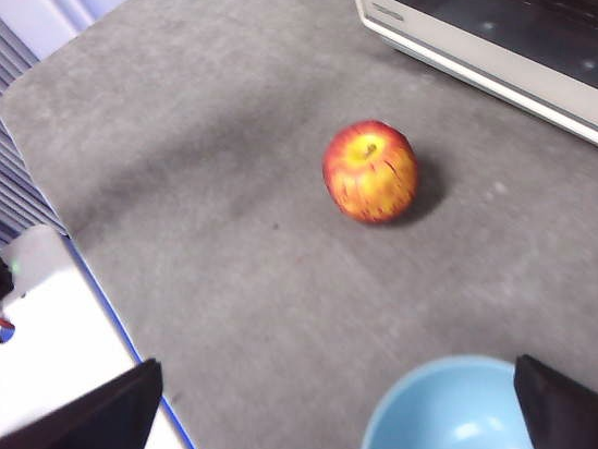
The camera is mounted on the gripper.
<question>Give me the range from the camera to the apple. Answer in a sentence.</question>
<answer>The estimated depth of the apple from the camera is 35.7 centimetres.</answer>
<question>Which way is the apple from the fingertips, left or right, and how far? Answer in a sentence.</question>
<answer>Centering the tool tip on the apple calls for a sideways translation of 2.2 centimetres right.</answer>
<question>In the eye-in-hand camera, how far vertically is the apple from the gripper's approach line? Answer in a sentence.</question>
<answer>On the wrist cam picture, the apple is away from where the fingers aim, vertically, by 0.4 centimetres up.</answer>
